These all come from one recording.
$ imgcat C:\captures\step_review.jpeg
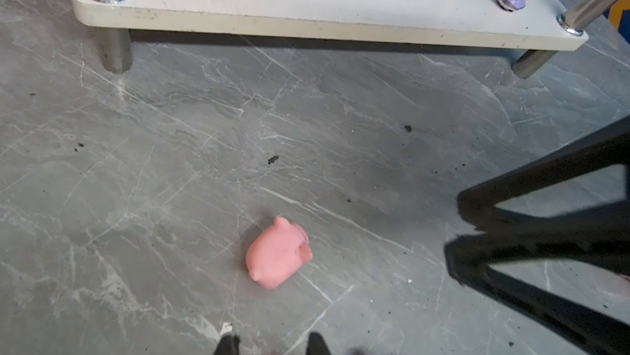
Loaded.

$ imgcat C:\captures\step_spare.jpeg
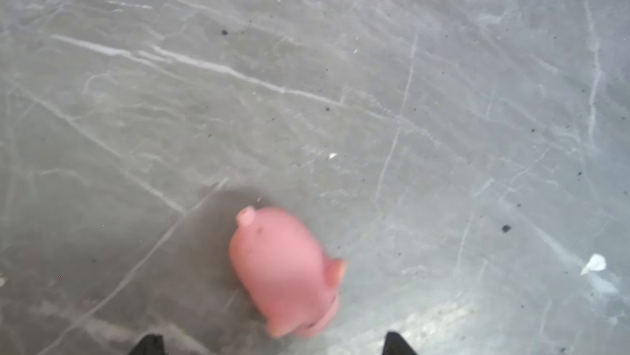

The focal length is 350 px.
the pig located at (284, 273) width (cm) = 3.0
